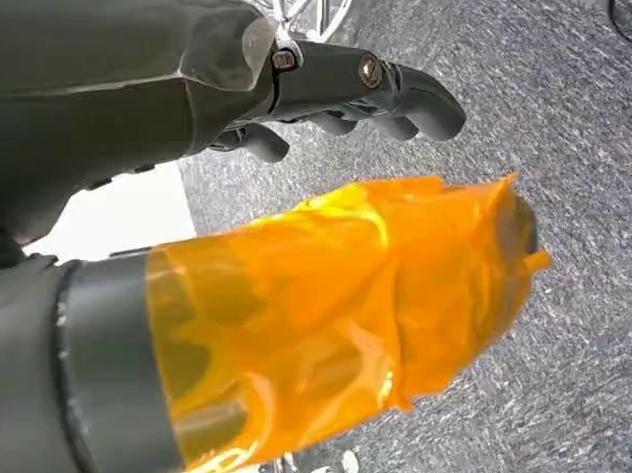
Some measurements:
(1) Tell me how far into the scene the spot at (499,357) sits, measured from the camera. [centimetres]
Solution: 65 centimetres.
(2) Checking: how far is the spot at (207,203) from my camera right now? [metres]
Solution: Somewhere near 1.59 metres.
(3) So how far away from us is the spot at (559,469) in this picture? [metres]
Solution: Approximately 0.56 metres.
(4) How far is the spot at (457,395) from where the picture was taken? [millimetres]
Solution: I'd estimate 712 millimetres.
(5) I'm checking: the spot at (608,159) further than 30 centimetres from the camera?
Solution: yes
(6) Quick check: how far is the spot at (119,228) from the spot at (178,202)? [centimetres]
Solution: Roughly 26 centimetres.
